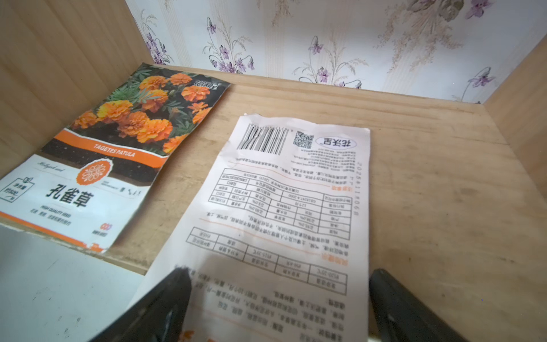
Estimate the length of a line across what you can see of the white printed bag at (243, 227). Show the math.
Real size: about 11.5 cm
Edge pixels: (175, 227), (368, 229)
Size in pixels = sqrt((368 - 175)^2 + (229 - 227)^2) = 193 px
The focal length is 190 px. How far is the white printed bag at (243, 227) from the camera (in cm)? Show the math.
Distance from the camera = focal length * real size / size in pixels = 190 * 11.5 / 193 = 11.3 cm
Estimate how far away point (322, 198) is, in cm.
12.5
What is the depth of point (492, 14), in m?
0.22
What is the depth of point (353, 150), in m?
0.15
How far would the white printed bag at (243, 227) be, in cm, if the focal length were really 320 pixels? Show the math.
Distance from the camera = focal length * real size / size in pixels = 320 * 11.5 / 193 = 19.1 cm
